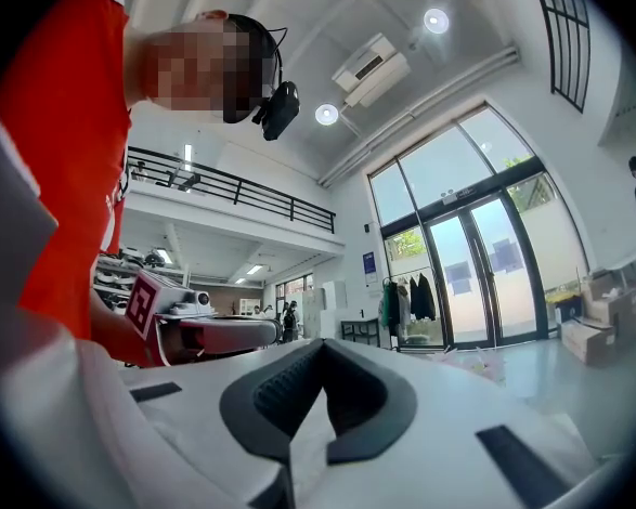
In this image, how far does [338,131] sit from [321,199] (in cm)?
178.6

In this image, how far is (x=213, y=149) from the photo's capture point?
3.382 meters

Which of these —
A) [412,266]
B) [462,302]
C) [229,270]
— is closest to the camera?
[462,302]

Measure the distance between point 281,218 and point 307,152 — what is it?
2.388 m

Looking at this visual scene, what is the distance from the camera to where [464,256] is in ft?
6.386

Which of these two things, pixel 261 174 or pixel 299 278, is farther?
pixel 299 278

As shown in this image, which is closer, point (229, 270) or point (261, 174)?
point (261, 174)

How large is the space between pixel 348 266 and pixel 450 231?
6.735 ft

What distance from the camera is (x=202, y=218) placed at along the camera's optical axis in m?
2.109

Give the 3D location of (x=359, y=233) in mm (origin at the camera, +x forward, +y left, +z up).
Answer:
(3300, -854, 440)

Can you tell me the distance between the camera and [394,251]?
2.866 metres

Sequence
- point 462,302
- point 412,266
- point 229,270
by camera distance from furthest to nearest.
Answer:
point 229,270 > point 412,266 > point 462,302

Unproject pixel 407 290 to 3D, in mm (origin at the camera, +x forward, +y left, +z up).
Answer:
(2413, -1463, -601)

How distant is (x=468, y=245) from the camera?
1904mm

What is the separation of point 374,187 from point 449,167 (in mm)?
1637

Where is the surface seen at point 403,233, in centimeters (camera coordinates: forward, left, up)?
(277.9, -158.5, 39.1)

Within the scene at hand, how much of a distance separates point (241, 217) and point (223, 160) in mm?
1430

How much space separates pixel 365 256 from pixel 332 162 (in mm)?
2972

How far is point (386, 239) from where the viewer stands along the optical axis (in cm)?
305.4

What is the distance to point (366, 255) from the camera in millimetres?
3080

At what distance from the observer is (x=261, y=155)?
130.91 inches

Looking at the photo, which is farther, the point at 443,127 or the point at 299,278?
the point at 299,278

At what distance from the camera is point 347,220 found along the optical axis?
363.1 cm
